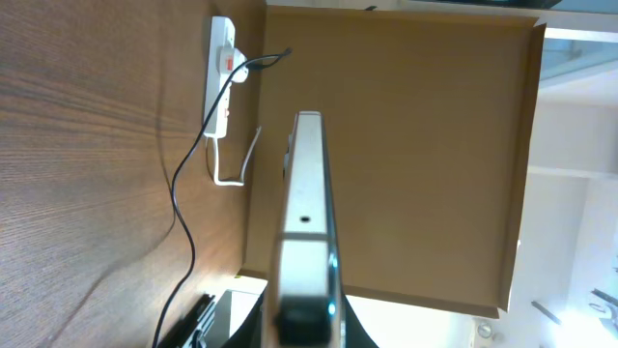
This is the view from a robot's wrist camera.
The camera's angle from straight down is 87 degrees.
